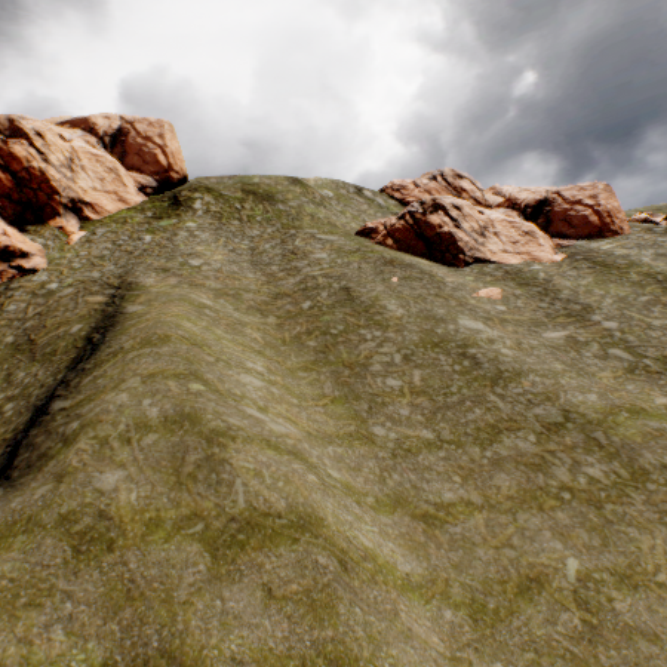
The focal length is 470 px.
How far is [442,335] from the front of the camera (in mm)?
26870

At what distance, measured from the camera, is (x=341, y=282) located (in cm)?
3434

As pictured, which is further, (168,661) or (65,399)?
(65,399)

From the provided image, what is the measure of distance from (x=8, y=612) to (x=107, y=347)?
13863 millimetres

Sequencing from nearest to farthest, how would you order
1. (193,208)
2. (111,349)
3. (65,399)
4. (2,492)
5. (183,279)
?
1. (2,492)
2. (65,399)
3. (111,349)
4. (183,279)
5. (193,208)

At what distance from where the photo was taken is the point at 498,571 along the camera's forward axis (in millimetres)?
14647

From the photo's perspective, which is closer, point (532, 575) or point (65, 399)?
point (532, 575)

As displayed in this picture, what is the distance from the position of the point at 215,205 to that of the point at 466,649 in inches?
1769

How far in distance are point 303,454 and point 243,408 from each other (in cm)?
296

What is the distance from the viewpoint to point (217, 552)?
1247 centimetres

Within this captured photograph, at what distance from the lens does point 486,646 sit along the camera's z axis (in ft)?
41.3

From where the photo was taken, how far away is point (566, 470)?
18.3 m

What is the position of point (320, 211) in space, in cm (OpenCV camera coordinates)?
(-135, -1398, 5282)

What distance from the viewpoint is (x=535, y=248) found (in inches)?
1581

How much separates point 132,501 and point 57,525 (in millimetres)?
1732

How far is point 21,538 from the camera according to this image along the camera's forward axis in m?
12.3

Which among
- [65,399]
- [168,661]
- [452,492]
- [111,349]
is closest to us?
[168,661]

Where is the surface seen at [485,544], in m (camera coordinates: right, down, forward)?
(4.88, 6.67, 15.49)

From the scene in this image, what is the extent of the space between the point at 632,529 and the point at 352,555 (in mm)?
9906

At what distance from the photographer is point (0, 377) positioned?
86.9 ft

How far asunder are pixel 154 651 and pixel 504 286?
31035 mm

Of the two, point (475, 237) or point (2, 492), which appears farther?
point (475, 237)

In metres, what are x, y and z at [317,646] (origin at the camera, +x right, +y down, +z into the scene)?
(-0.31, 6.79, 10.92)
